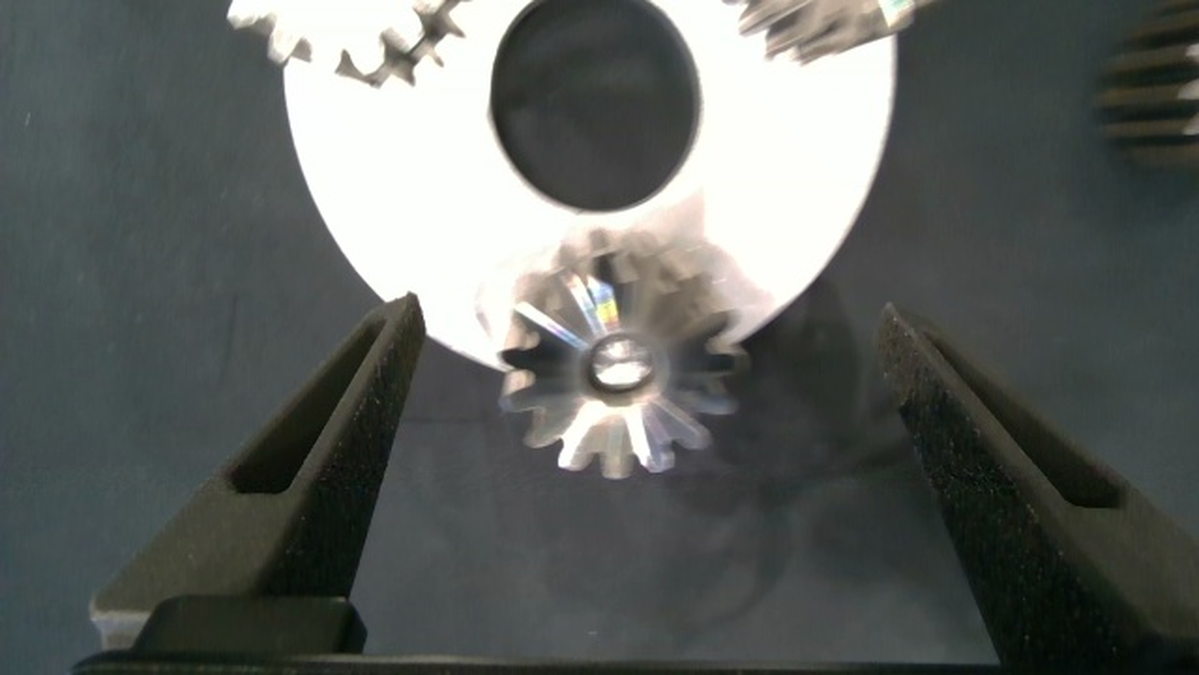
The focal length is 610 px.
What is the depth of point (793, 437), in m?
0.18
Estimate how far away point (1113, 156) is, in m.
0.16
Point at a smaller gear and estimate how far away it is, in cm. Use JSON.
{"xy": [619, 357], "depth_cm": 11.6}
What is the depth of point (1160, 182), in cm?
16.7
